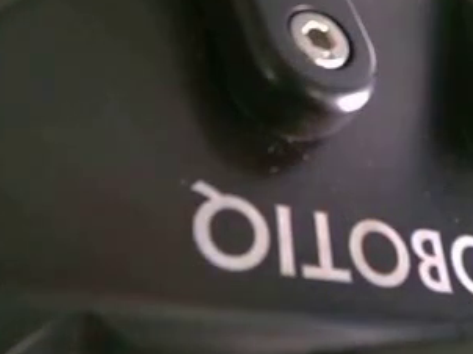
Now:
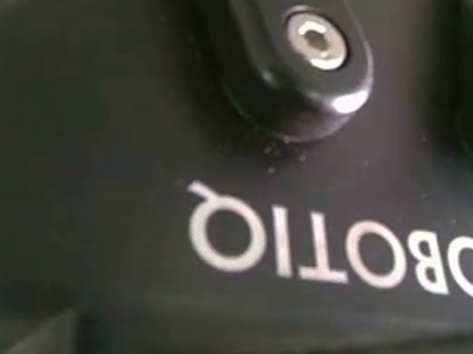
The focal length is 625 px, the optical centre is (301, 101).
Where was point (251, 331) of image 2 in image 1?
moved
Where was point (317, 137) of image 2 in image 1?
moved
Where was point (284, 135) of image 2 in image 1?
moved
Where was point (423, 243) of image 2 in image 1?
moved
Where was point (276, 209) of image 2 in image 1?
moved
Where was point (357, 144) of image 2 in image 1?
moved
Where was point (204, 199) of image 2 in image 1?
moved
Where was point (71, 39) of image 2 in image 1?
on the gripper
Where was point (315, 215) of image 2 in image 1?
moved
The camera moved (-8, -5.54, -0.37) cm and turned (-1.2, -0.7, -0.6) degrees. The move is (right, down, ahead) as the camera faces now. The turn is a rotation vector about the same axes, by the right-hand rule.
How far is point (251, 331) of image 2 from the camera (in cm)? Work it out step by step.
Match in image 1: it moved, so can't triangulate
Depth ≈ 6.1 cm
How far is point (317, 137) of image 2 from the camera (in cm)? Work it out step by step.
Match in image 1: it moved, so can't triangulate
Depth ≈ 7.6 cm
